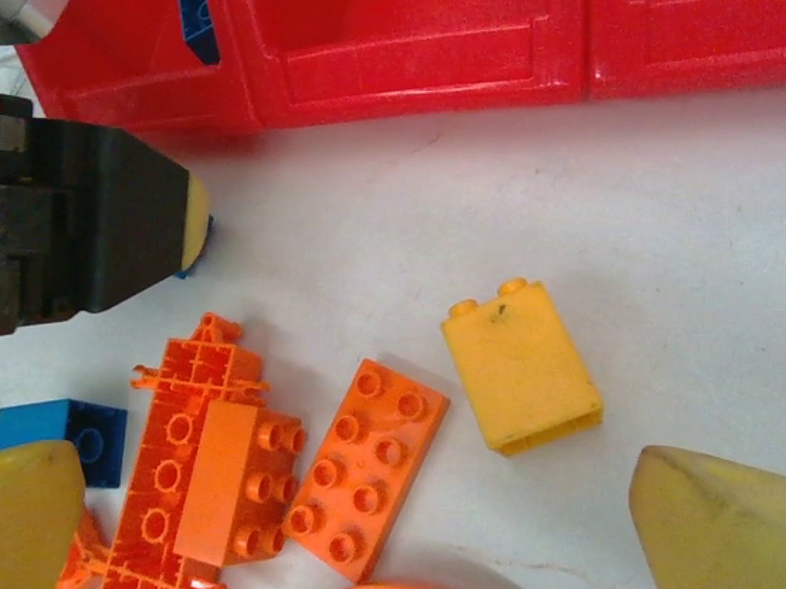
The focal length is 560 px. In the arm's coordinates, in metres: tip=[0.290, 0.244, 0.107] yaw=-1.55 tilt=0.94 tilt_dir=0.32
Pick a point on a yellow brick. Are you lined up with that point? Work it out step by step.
Yellow brick: pixel (522, 365)
Where the gripper would land if lowered straight down: (465, 492)
Offset right in the picture ≈ 0.024 m
Offset up in the picture ≈ 0.031 m
Picture right, in the arm's axes = (cos(yaw), sin(yaw)) = (cos(-1.55), sin(-1.55)) = (0.021, -1.000)
Picture up, in the arm's axes = (-sin(yaw), cos(yaw)) = (1.000, 0.021)
Move = offset right · picture right + offset up · picture up = 0.024 · (0.021, -1.000) + 0.031 · (1.000, 0.021) = (0.032, -0.023) m
New position = tip + move = (0.290, 0.244) + (0.032, -0.023) = (0.322, 0.221) m
Distance to move = √(0.032² + (-0.023)²) = 0.039 m
Lined up (within 0.02 m)? 0.039 ≥ 0.02, so no
